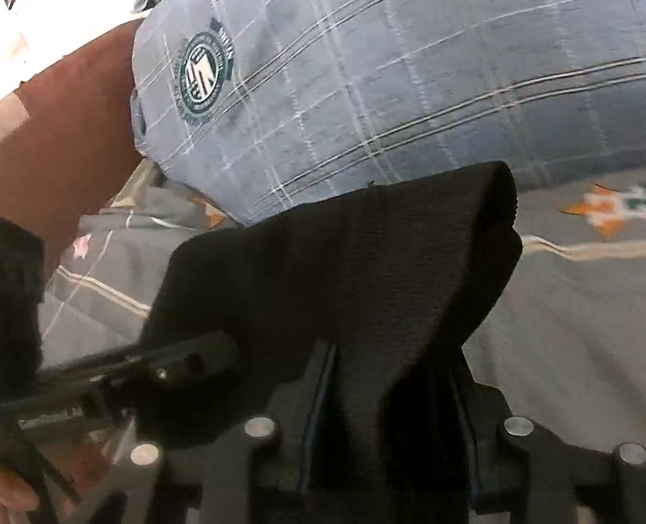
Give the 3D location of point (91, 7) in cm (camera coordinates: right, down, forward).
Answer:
(-78.0, -78.1, 89.3)

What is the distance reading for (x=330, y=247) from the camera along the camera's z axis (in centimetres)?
15.7

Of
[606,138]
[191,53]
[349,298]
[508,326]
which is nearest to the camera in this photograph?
[349,298]

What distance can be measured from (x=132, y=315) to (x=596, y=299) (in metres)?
0.536

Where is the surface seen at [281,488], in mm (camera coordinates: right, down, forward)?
(-10, 44, 68)

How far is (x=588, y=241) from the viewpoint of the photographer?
0.820 ft

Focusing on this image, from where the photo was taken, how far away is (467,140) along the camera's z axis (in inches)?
14.40

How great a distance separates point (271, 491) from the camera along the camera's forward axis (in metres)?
0.069

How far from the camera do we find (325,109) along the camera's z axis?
1.434 ft

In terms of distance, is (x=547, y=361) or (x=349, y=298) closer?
(x=349, y=298)

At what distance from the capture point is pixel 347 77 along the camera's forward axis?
1.327 feet

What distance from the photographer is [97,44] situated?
692mm

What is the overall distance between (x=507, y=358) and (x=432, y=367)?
0.490 feet

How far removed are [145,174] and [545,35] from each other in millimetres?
679

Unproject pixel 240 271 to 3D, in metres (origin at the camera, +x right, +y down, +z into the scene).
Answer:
(-0.043, 0.005, 0.199)

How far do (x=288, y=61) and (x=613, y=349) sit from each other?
0.449 m

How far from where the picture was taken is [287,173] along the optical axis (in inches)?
19.98

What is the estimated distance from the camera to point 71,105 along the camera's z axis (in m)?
0.657

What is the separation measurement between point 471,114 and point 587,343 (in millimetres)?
254

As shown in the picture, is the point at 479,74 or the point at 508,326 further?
the point at 479,74

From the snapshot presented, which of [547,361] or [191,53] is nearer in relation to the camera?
[547,361]

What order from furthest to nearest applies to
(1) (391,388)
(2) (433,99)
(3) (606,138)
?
(2) (433,99) > (3) (606,138) > (1) (391,388)

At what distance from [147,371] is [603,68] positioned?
15.98 inches
